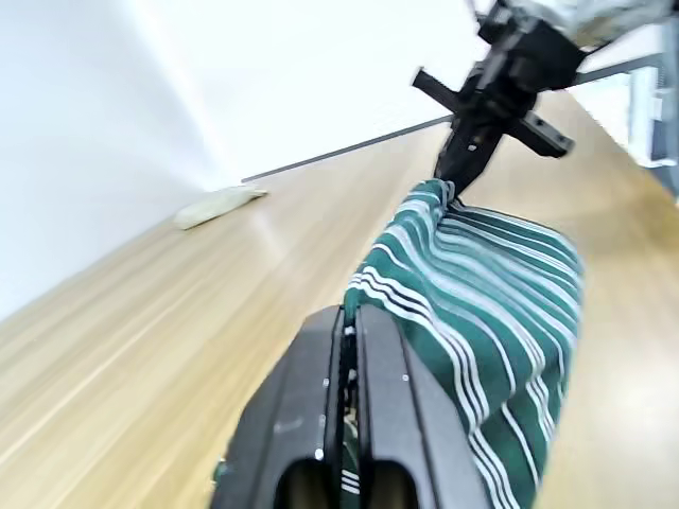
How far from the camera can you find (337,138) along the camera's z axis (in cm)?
88.1

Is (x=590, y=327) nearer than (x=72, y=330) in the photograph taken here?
Yes

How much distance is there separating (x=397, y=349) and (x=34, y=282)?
80.6 centimetres

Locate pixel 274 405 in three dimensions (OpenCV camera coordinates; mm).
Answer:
(-14, 26, 64)

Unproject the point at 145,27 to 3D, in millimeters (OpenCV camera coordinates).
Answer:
(-497, -629, 804)

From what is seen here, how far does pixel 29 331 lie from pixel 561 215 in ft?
2.442

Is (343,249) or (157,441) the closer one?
(157,441)

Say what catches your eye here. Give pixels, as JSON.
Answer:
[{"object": "white wall", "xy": [96, 128]}]

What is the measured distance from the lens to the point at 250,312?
1.153ft

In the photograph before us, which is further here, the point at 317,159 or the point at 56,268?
the point at 317,159

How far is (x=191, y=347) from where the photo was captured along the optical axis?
333mm

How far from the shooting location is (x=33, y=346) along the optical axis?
0.452 meters

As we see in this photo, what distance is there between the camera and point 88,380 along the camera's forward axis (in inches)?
13.55

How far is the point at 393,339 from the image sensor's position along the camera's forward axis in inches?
2.95

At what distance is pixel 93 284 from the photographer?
59.7cm

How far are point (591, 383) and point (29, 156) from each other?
0.894 meters

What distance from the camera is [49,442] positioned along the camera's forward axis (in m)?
0.284

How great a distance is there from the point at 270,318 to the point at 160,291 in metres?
0.248
